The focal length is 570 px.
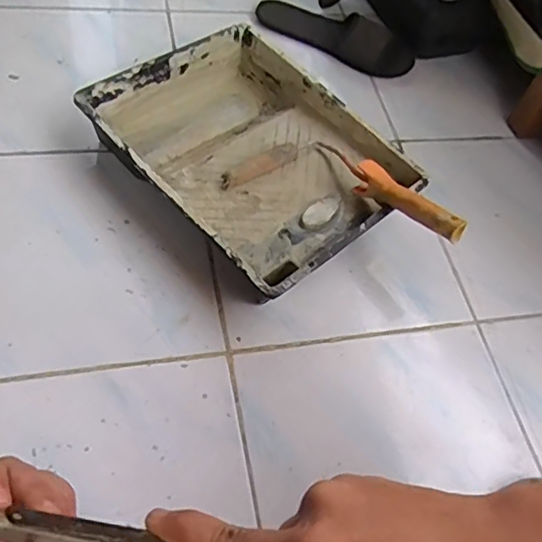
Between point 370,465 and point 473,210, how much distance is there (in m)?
0.383

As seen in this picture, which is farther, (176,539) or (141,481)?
(141,481)

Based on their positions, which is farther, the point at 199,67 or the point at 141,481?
the point at 199,67

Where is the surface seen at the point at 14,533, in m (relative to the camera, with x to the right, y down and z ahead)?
(-0.117, 0.120, 0.260)

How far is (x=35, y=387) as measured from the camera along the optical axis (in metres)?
0.556

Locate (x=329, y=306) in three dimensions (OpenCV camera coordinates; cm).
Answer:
(6.7, 4.1, 64.9)

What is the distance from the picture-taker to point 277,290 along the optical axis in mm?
580

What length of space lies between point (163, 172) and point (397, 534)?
0.579 metres

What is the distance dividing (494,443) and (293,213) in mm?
332

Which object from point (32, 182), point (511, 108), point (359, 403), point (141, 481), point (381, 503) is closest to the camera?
point (381, 503)

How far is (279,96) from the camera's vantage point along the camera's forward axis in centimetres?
81.0

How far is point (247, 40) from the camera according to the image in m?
0.811

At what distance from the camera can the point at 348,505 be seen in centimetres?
21.8

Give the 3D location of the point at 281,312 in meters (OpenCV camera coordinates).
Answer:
(0.012, 0.046, 0.641)

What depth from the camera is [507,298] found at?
71.4cm

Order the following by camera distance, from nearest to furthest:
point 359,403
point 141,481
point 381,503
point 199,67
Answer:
point 381,503
point 141,481
point 359,403
point 199,67

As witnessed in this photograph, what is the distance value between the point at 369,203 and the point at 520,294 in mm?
225

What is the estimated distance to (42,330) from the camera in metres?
0.595

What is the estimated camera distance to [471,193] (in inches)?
31.05

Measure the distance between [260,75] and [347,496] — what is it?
0.710m

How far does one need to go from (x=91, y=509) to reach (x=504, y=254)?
1.880 ft

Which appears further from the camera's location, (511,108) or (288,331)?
(511,108)

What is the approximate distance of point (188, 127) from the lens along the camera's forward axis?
2.565ft
